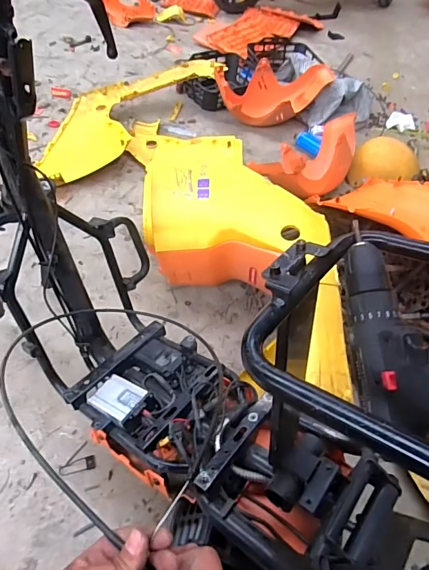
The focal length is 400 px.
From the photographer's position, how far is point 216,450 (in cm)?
59.5

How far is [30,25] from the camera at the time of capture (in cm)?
202.0

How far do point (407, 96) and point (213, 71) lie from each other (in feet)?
3.20

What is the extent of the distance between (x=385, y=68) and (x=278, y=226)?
1.67m

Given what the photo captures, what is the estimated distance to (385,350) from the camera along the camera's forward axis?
32.9cm

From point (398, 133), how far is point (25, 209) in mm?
1582

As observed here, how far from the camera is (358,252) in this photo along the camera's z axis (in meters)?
0.37

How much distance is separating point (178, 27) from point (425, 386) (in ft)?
7.69

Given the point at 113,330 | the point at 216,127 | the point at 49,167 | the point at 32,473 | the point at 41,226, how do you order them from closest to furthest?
the point at 41,226
the point at 32,473
the point at 113,330
the point at 49,167
the point at 216,127

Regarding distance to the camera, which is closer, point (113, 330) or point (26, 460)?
point (26, 460)

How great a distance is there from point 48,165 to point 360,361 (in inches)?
48.90

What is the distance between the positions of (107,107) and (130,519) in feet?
4.40

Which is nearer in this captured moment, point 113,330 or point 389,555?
point 389,555

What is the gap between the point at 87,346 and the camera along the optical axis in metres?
0.77

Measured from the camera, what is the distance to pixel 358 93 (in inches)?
62.40

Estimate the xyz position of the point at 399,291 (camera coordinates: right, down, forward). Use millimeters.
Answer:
(498, 17, 1081)

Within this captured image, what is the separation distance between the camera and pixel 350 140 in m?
1.33

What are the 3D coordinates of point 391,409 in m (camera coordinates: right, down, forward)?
(0.138, 0.097, 0.316)

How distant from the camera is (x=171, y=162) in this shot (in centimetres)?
99.5

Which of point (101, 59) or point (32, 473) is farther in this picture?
point (101, 59)

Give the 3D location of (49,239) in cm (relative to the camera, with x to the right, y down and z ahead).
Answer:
(-27.5, -7.6, 65.8)

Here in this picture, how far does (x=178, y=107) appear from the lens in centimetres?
163.0

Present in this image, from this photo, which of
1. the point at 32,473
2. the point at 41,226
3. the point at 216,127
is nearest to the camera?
the point at 41,226
